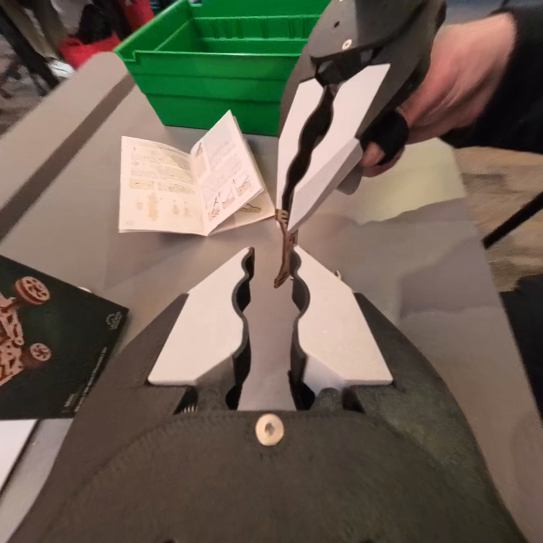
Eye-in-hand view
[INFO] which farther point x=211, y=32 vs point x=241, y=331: point x=211, y=32
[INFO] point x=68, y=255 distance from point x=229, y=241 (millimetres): 197
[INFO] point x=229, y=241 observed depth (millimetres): 266
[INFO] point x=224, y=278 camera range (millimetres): 102
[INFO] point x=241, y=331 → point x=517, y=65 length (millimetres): 255
